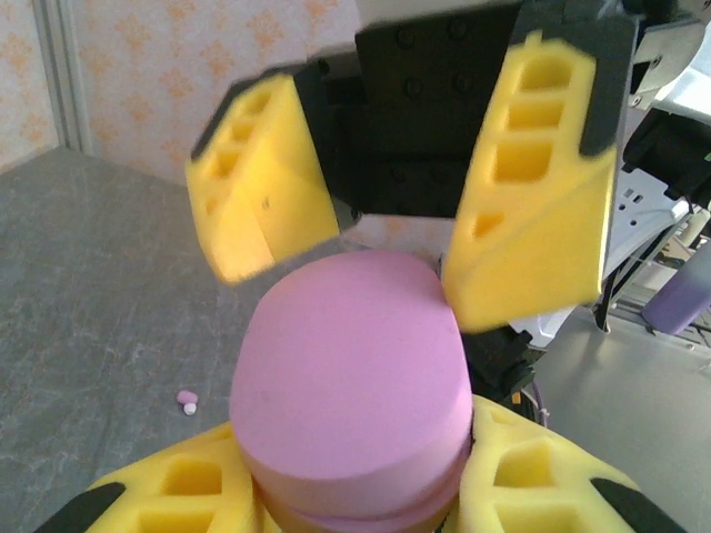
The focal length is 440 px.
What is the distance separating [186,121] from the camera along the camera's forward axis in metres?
0.766

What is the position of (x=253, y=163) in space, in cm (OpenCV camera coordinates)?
(-2.6, -2.8, 11.8)

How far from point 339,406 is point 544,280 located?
0.047m

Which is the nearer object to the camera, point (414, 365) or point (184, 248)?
point (414, 365)

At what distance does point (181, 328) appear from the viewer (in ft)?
1.789

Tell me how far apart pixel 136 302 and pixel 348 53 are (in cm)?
50.2

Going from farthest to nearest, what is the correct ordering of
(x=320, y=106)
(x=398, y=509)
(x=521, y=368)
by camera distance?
1. (x=521, y=368)
2. (x=320, y=106)
3. (x=398, y=509)

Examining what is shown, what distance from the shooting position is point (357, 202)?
0.175 meters

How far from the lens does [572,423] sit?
1.909 ft

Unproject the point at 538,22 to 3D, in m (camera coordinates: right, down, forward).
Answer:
(0.044, -0.057, 0.102)

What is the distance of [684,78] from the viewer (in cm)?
27.1

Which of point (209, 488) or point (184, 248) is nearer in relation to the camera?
point (209, 488)

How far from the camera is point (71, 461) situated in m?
0.400

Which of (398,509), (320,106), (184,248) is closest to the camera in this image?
(398,509)

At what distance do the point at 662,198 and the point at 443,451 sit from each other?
17.07 inches

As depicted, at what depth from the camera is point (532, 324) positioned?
45.5 centimetres

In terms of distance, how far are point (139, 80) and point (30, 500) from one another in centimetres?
64.0

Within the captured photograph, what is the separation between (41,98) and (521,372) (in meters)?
0.855

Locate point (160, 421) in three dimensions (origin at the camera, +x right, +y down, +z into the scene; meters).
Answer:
(-0.196, 0.159, 0.448)

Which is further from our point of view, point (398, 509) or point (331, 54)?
point (331, 54)

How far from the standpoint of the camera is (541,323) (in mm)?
449

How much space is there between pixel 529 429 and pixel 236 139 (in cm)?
10.7

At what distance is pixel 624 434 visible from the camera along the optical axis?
1.931 feet
